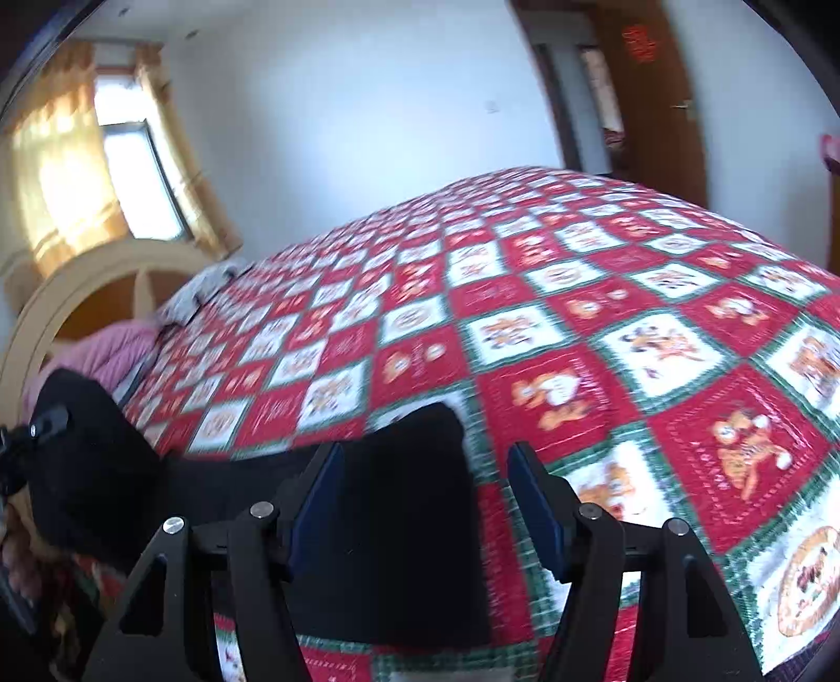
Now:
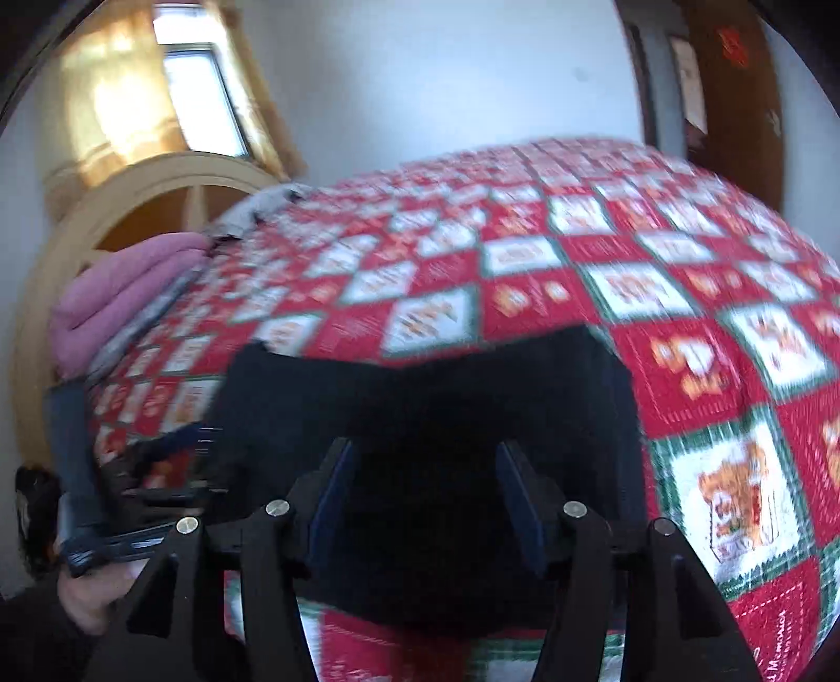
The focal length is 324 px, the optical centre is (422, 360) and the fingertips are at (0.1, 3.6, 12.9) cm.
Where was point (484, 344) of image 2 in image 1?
[368, 414]
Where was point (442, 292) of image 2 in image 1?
[344, 367]
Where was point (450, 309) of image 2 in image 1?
[348, 383]
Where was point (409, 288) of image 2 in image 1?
[319, 367]
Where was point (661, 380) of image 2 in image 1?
[518, 418]
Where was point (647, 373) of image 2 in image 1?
[504, 415]
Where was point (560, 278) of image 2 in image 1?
[439, 337]
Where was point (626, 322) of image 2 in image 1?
[490, 369]
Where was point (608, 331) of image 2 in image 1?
[472, 382]
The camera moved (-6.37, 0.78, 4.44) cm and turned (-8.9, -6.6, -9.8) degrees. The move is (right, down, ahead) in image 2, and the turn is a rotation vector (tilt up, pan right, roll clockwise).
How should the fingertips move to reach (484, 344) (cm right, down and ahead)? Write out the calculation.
In image 1: (368, 414)
Lens distortion: small
With the camera's turn undone = (368, 414) rotated by (8.9, 6.6, 9.8) degrees = (402, 356)
Shift in x = 402 − 484 = -82 px
Pixels from centre = 402 − 422 = -20 px
Depth = (focal length × move right − pixels from centre × move ahead) / shift = (324 × (-6.37) − (-20) × 4.44) / (-82) = (-2063.88 − (-88.8)) / (-82) = -1975.08 / (-82) = 24.1 cm
Right of the camera = (x − centre x) × depth / focal length = (484 − 422) × 24.1 / 324 = 4.6 cm
Down from the camera = (y − centre y) × depth / focal length = (344 − 360) × 24.1 / 324 = -1.2 cm
From the fingertips = (right, down, depth) − fingertips = (4.6, -1.2, 24.1) − (0.1, 3.6, 12.9) = (4.5, -4.8, 11.2) cm
Between the fingers? no
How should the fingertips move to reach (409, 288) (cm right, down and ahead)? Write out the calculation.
In image 1: (319, 367)
Lens distortion: too large to triangulate
Depth ≈ 35.0 cm
Right of the camera = (x − centre x) × depth / focal length = (409 − 422) × 35.0 / 324 = -1.4 cm
Down from the camera = (y − centre y) × depth / focal length = (288 − 360) × 35.0 / 324 = -7.8 cm
From the fingertips = (right, down, depth) − fingertips = (-1.4, -7.8, 35.0) − (0.1, 3.6, 12.9) = (-1.5, -11.4, 22.1) cm
Between the fingers? no
